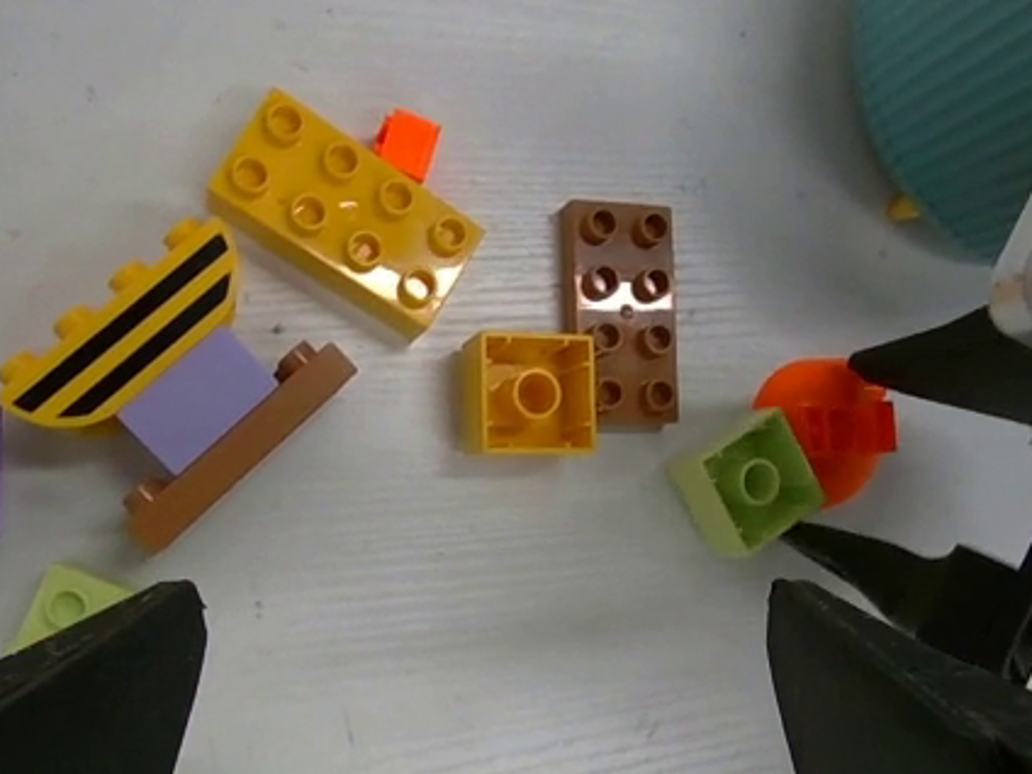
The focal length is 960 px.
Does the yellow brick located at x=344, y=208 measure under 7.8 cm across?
yes
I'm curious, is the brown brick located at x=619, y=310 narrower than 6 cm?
yes
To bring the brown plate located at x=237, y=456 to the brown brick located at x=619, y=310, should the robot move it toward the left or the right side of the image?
right
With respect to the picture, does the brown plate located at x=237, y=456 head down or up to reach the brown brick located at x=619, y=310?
up
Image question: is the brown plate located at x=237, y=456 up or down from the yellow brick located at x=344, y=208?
down
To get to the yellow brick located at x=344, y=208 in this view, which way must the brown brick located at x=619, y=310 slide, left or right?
left
